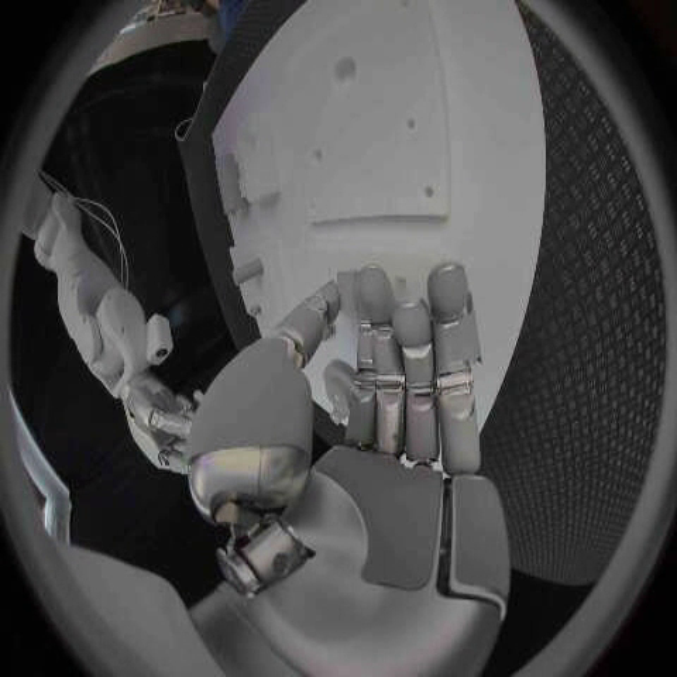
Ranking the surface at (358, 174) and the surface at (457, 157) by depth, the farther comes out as the surface at (358, 174).
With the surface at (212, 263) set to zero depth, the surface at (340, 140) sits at -0.334m.
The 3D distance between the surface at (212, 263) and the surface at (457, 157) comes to 0.555m.
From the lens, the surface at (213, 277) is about 0.477m away.
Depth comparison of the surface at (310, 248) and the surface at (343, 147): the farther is the surface at (310, 248).
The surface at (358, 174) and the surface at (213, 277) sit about 0.538m from each other.
